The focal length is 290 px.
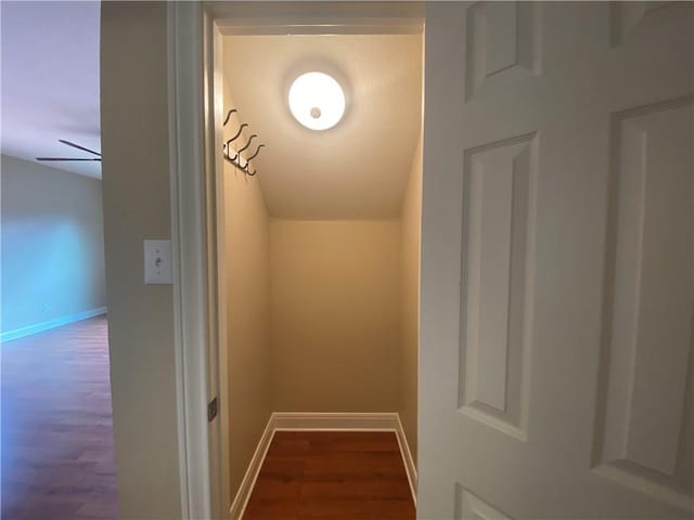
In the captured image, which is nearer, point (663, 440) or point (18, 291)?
point (663, 440)

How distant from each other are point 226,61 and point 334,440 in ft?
7.29

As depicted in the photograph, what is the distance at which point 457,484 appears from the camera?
66 cm

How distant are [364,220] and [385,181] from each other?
0.35 meters

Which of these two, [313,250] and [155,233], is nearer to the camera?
[155,233]

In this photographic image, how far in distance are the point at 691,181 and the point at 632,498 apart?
0.50m

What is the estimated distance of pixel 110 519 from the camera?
1.42 m

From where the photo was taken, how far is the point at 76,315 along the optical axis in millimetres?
4750

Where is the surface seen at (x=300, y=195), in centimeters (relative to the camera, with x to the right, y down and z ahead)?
(-29, -40, 183)

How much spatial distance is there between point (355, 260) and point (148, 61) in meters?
1.51

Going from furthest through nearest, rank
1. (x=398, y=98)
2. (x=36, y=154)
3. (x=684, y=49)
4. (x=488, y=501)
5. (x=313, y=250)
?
(x=36, y=154)
(x=313, y=250)
(x=398, y=98)
(x=488, y=501)
(x=684, y=49)

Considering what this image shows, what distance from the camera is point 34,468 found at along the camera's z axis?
171 cm

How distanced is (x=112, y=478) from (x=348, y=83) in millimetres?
2419

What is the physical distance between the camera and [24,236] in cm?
395

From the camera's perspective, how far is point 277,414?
82.0 inches

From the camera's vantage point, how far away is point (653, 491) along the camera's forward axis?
0.46 m

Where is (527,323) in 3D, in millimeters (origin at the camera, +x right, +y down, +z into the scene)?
(341, 120, 555)

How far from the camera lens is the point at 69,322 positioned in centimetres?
463

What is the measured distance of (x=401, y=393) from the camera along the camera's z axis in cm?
200

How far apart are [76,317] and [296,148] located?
5.43m

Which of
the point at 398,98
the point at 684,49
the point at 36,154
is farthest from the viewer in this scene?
the point at 36,154

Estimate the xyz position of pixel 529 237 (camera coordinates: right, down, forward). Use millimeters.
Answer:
(340, -41, 546)

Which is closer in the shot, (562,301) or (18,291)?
(562,301)
